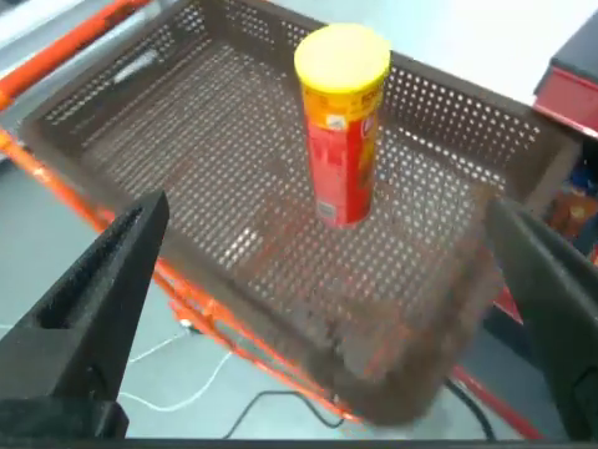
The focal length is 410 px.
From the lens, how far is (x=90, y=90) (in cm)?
52.9

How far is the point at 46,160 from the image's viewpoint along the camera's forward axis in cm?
45.8

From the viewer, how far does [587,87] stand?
1.244 ft

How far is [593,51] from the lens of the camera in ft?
1.27

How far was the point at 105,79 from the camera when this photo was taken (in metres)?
0.54

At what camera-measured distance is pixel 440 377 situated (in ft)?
1.02
